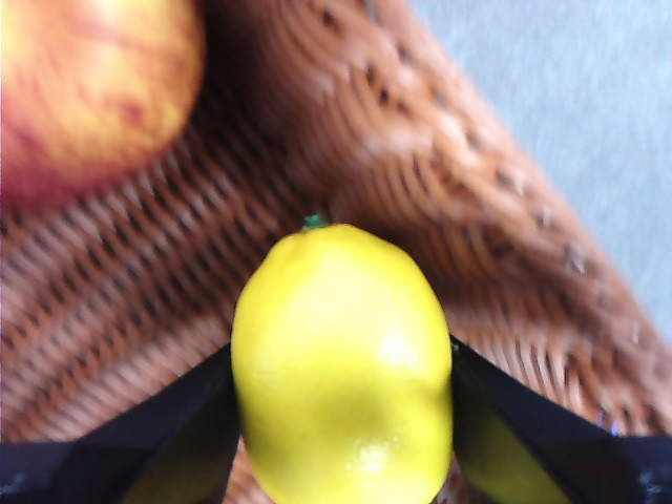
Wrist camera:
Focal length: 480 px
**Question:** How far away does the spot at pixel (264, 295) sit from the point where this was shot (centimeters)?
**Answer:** 10.0 cm

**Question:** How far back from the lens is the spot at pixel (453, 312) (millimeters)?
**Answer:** 137 mm

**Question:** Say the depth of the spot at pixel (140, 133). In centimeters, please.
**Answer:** 9.3 cm

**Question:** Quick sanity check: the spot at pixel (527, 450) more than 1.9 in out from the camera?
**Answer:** Yes

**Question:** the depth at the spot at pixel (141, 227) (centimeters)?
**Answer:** 14.2 cm

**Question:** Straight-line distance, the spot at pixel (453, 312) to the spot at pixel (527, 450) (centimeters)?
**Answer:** 5.8 cm

